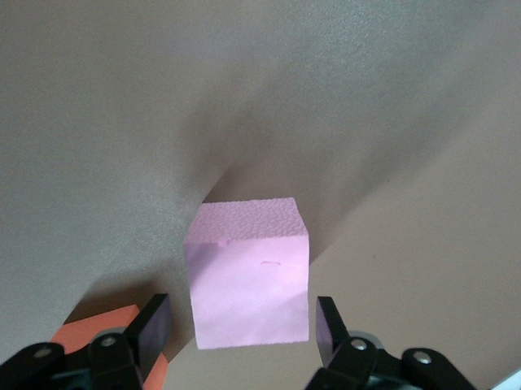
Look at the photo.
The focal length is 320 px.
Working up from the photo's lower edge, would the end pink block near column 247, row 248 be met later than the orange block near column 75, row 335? Yes
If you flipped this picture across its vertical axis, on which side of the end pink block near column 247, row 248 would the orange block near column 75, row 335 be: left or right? Right
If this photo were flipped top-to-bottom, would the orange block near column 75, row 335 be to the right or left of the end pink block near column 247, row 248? Left
